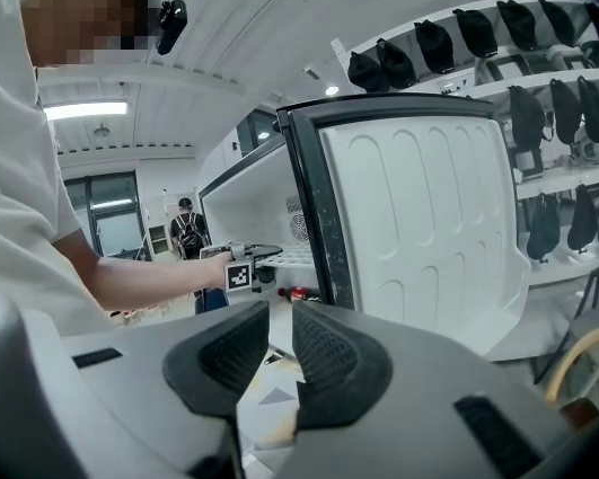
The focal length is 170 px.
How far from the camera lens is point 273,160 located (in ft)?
0.855

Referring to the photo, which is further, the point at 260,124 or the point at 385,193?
the point at 260,124

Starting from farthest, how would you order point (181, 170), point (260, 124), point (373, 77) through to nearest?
point (260, 124) > point (181, 170) > point (373, 77)

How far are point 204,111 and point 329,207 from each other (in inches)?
109.67

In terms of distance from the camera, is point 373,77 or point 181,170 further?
point 181,170

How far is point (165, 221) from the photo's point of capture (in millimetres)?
2155

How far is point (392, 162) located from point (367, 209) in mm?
66

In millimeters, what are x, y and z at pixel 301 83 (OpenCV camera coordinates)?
(184, -4467, 3777)

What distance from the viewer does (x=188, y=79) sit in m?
1.088

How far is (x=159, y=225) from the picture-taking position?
6.881 feet

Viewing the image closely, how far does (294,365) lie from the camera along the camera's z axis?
371 millimetres

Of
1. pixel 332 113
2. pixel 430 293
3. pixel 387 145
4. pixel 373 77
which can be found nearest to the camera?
pixel 332 113

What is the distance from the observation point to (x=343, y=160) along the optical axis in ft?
0.546

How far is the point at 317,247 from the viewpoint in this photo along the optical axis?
7.31 inches

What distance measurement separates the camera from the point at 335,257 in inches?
7.15

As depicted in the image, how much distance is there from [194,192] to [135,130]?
4.698 ft

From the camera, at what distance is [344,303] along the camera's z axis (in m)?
0.191

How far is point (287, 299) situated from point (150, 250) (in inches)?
102.01

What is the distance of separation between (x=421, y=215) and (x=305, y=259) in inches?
8.97

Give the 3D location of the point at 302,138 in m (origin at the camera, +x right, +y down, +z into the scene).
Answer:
(0.005, -0.105, 0.159)

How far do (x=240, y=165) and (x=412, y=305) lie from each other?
363mm

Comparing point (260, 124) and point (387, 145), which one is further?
point (260, 124)

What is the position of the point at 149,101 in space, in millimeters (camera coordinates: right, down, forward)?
(-1798, -1638, 1195)
